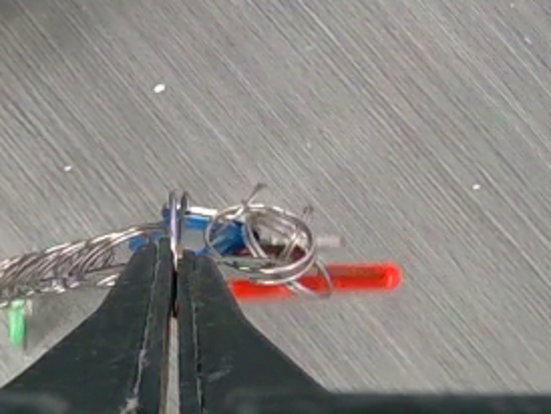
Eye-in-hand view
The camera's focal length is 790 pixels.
What is the distance between the camera and the green key near (17, 324) (millimeters)? Tell me briefly. Answer: Maybe 361 millimetres.
How far off is the spot at pixel (216, 115) from whoever took this picture (millimeters)? Tell me briefly. Answer: It's about 400 millimetres away.
Please report the distance between the lens and the spot at pixel (296, 356). I need it in millimeters. Tell me briefly. Answer: It's roughly 389 millimetres from the lens.
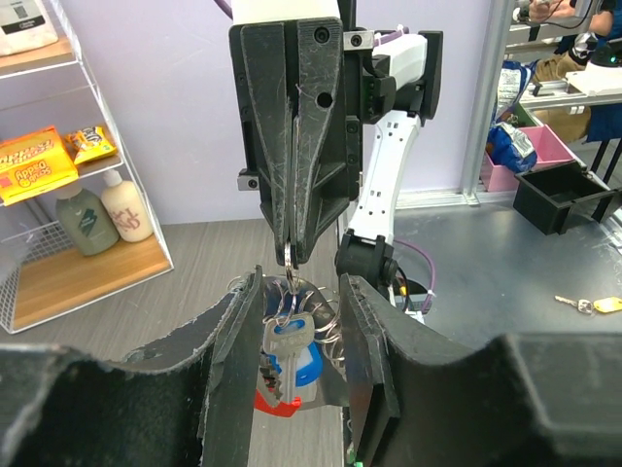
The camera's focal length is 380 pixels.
What is the distance between the camera and the spot at pixel (579, 428) (millimeters)? Tell me briefly. Answer: Maybe 30 millimetres.
How far off is the spot at pixel (607, 162) from whoever took this picture (millimeters)? Tell me briefly. Answer: It's about 1597 millimetres away.
Please report the distance between the lens and the blue key near (292, 356). I need it in millimeters. Tell me briefly. Answer: It's roughly 172 millimetres from the lens.
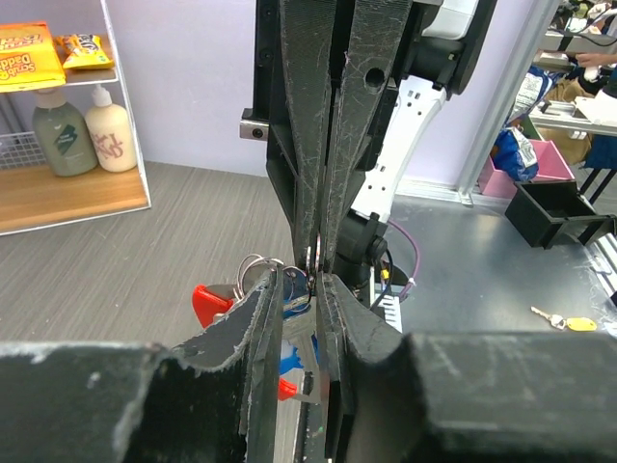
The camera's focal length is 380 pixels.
What is the distance between the camera and the spot at pixel (418, 328) (millimeters)? Tell me briefly. Answer: Maybe 574 millimetres.
How far off is the blue key near (296, 291) from whoever took this picture (millimeters)? Tell me briefly. Answer: It's about 151 millimetres away.
Please report the distance between the lens and the spot at pixel (118, 78). I need it in millimeters. Tell me briefly. Answer: It's roughly 558 millimetres from the lens.
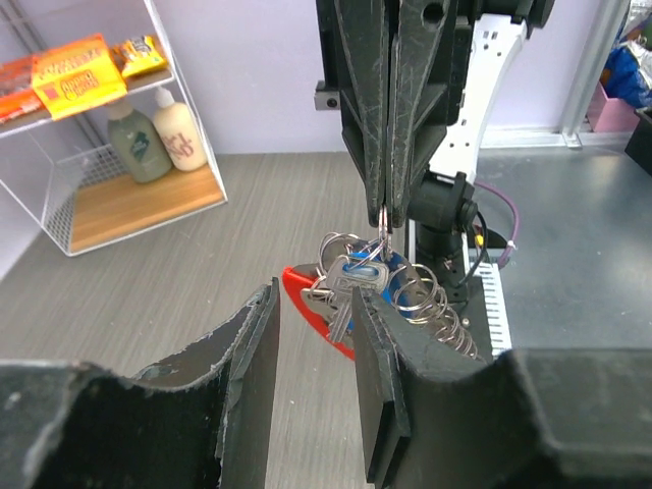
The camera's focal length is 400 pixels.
What is the distance between the camera and the blue-headed key near (358, 277) (millimeters)? Tell me briefly. Answer: Maybe 165 millimetres.
How far off is the spot at pixel (329, 447) from whoever took this picture (millimeters)? Tell me briefly. Answer: It's about 449 millimetres away.
Please report the distance between the lens and the spot at pixel (210, 149). I need it in millimeters. Tell me briefly. Answer: It's roughly 805 millimetres from the lens.
